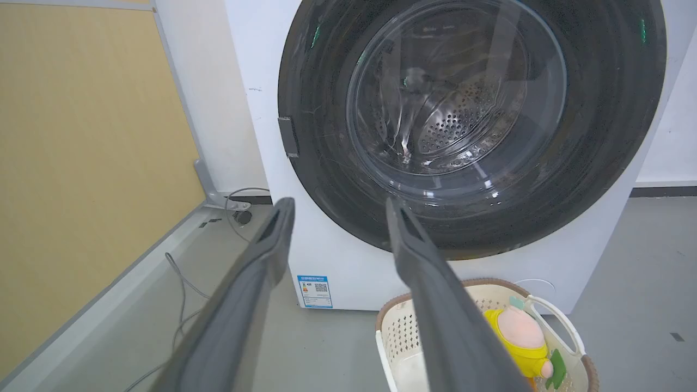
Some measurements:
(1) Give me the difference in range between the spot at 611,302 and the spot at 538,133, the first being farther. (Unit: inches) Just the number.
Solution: 7.7
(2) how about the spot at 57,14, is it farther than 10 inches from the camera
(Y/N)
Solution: Y.
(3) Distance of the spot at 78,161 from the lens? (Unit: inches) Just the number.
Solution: 25.5
